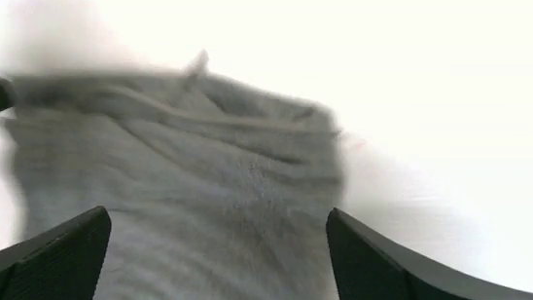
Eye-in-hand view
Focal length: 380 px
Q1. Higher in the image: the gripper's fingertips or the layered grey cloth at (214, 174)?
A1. the layered grey cloth at (214, 174)

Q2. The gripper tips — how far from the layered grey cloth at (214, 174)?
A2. 11.3 cm

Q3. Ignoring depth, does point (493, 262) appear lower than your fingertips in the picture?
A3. yes

